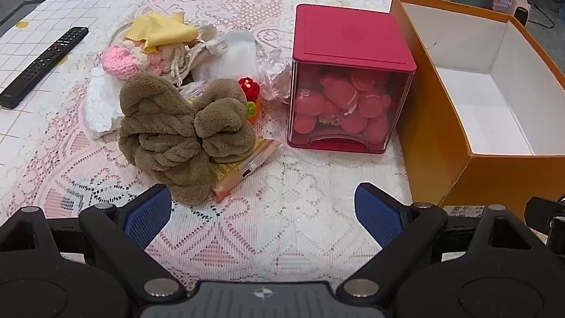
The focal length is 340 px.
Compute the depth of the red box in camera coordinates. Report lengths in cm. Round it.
about 32 cm
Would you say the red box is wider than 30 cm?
no
